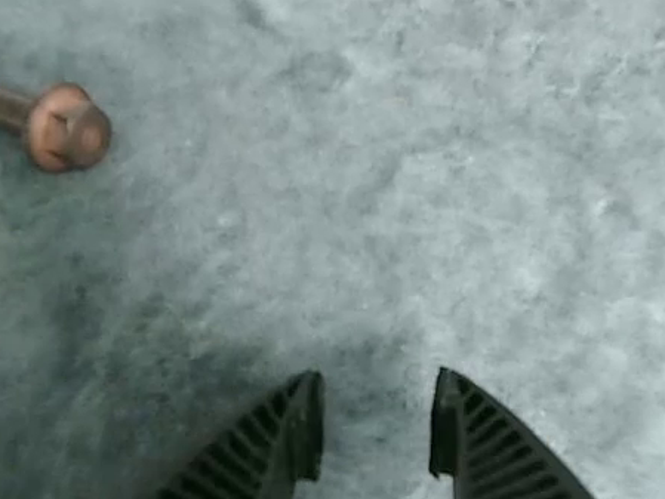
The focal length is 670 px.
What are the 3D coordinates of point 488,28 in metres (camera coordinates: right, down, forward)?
(0.036, -0.052, 0.156)

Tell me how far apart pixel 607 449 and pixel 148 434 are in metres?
0.095

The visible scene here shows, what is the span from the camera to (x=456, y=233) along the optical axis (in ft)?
0.476

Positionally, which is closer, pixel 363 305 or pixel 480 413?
pixel 480 413

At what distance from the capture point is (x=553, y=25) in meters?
0.155

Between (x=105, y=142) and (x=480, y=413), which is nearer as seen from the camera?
(x=480, y=413)

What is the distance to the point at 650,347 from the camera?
0.135 metres

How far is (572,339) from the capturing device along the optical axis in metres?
0.137

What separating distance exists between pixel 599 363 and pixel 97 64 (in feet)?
0.435

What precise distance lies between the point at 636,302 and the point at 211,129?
10.1 cm

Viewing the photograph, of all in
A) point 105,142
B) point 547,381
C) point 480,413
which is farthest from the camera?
point 105,142

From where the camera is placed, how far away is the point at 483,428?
0.106m

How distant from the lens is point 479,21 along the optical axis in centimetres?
15.7

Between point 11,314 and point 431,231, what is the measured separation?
0.307ft

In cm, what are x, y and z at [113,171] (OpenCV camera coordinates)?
(-5.0, -1.8, 15.6)

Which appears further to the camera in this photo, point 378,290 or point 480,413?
point 378,290

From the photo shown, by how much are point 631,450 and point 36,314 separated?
0.129 metres

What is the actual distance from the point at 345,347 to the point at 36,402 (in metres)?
0.067

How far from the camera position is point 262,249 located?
14.9 centimetres

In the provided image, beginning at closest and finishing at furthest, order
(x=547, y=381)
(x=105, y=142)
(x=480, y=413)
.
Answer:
(x=480, y=413), (x=547, y=381), (x=105, y=142)

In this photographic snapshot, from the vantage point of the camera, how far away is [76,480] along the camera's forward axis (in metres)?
0.141

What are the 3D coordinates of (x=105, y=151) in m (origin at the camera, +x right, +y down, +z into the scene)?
(-0.052, -0.022, 0.157)

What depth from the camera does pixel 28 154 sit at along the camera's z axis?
14.9 cm
